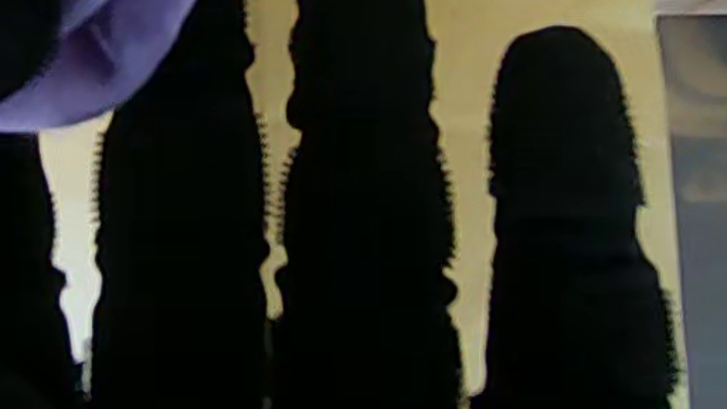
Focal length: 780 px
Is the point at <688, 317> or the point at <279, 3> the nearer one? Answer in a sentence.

The closer one is the point at <279, 3>.

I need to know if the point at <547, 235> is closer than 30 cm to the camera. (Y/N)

Y

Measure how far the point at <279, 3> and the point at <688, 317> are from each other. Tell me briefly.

About 50.0 cm apart.

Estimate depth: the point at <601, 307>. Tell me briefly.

Somewhere near 11.7 cm.

